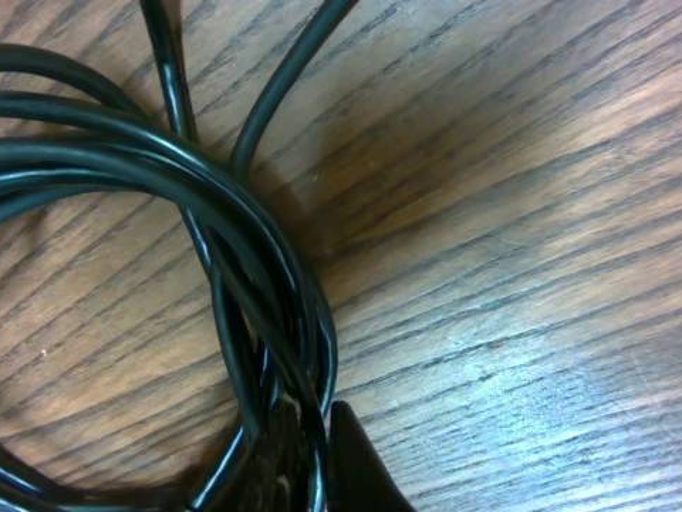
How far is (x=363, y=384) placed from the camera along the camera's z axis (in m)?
0.121

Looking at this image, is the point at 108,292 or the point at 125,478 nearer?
the point at 108,292

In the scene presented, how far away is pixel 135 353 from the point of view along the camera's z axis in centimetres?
12.5

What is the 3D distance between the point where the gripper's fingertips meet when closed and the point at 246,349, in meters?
0.027

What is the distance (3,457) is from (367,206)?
0.463 ft

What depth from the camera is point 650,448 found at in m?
0.119

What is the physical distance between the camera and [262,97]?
0.099 m

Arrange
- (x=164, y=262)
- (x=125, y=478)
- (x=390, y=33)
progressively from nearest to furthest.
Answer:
(x=390, y=33)
(x=164, y=262)
(x=125, y=478)

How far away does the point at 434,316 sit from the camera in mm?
113

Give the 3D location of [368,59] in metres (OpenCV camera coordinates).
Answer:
(0.006, -0.041, 0.096)

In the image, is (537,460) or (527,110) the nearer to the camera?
(527,110)

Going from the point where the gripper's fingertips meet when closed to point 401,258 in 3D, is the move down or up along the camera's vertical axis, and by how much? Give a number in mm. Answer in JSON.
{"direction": "up", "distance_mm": 34}

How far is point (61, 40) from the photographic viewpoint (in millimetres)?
101

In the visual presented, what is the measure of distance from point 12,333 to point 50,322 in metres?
0.014

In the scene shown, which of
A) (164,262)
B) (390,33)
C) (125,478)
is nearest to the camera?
(390,33)

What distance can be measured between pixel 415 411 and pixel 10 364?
117 millimetres

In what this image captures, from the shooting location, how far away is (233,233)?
9.9cm

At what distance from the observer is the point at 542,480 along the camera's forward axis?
125 mm

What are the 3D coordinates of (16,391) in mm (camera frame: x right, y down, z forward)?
(-97, 41, 134)

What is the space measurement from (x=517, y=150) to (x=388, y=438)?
3.17 inches

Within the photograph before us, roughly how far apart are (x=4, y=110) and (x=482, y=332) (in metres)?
0.118

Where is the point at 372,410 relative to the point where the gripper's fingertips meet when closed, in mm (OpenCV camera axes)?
(12, 7, 28)

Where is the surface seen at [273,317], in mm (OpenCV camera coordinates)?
(-15, 14, 104)

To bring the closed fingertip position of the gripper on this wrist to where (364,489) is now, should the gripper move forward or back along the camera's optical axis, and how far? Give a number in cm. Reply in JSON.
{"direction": "back", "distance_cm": 3.5}

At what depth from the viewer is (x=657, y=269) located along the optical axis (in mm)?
105

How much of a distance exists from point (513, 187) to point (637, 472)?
0.274ft
